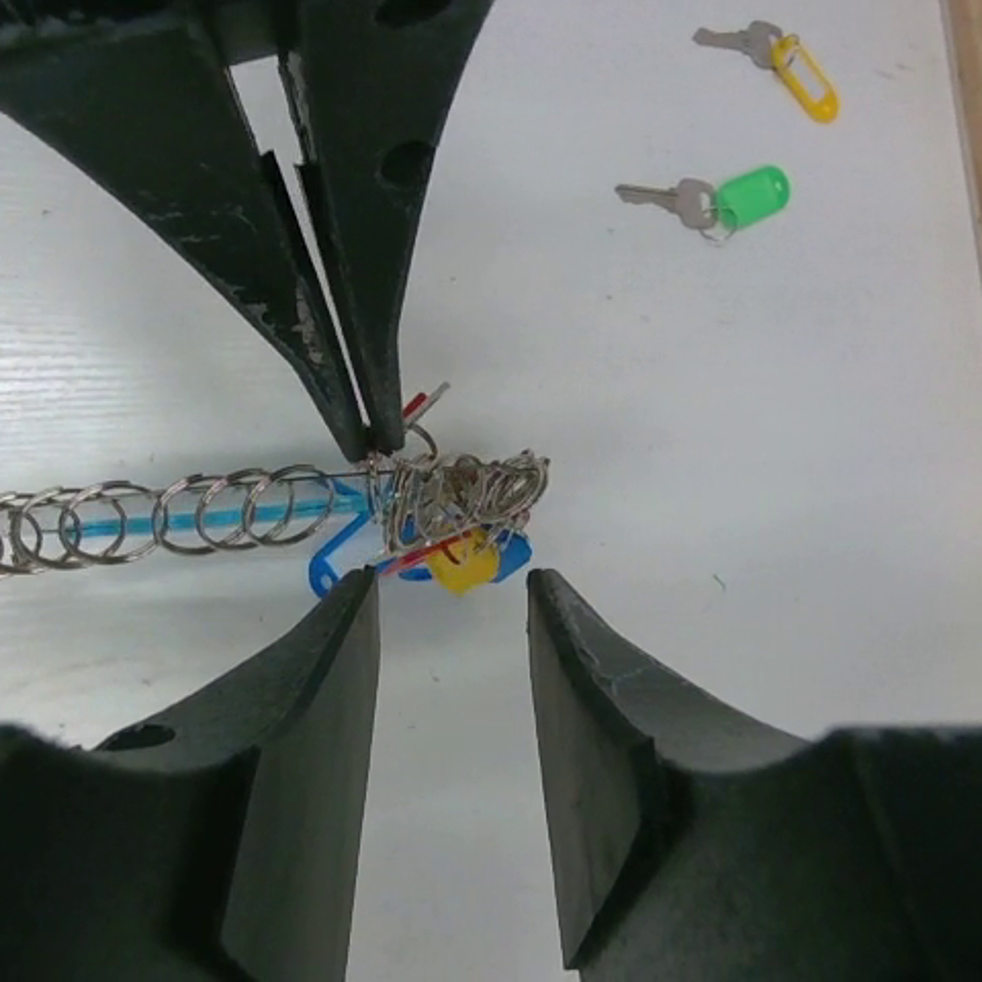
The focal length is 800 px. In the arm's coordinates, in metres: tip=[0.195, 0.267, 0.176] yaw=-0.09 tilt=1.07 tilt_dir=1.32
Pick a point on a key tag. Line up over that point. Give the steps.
Key tag: at (788, 52)
Where the gripper would land: (329, 600)
Gap right in the picture ≈ 0.220 m
Gap up in the picture ≈ 0.275 m
Picture right, in the arm's axes = (cos(yaw), sin(yaw)) = (cos(-0.09), sin(-0.09)) = (0.996, -0.090)
Picture up, in the arm's axes = (-sin(yaw), cos(yaw)) = (0.090, 0.996)
Move = gap right × picture right + gap up × picture up = 0.220 × (0.996, -0.090) + 0.275 × (0.090, 0.996) = (0.244, 0.254) m
Goal = tip + move = (0.195, 0.267) + (0.244, 0.254) = (0.439, 0.521) m
Distance to move = √(0.244² + 0.254²) = 0.352 m
Already lined up (within 0.02 m)? 0.352 ≥ 0.02, so no
